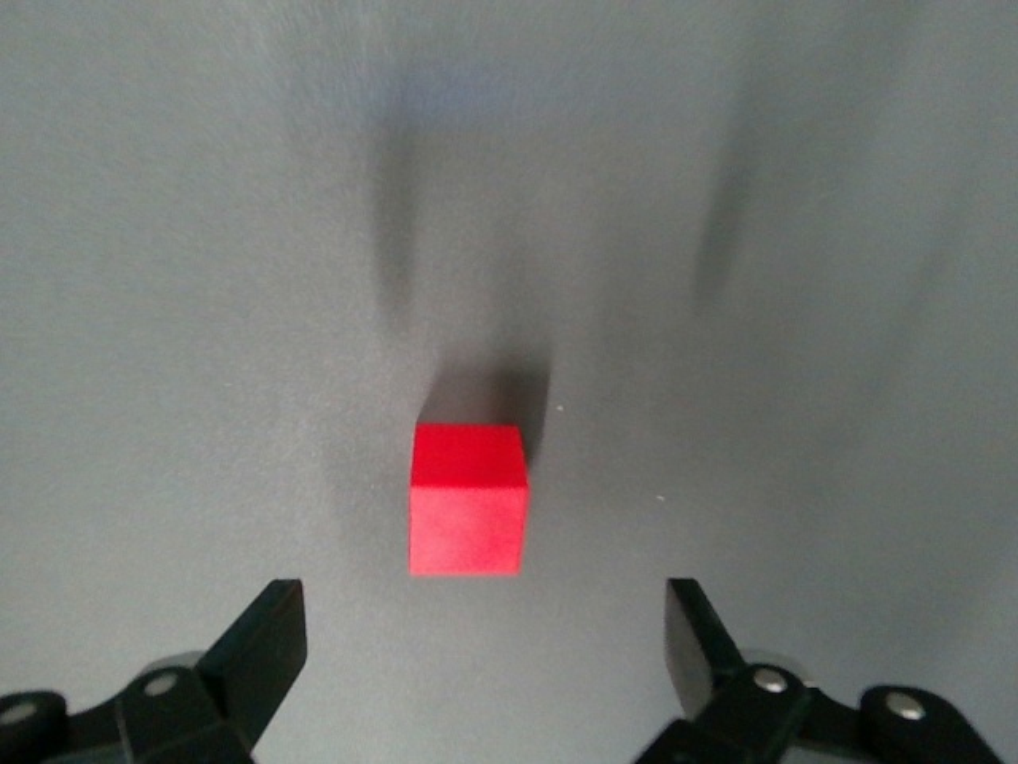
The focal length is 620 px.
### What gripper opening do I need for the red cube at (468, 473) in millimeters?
I'd put it at 33 millimetres.

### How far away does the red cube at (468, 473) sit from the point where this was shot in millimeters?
That's 179 millimetres.

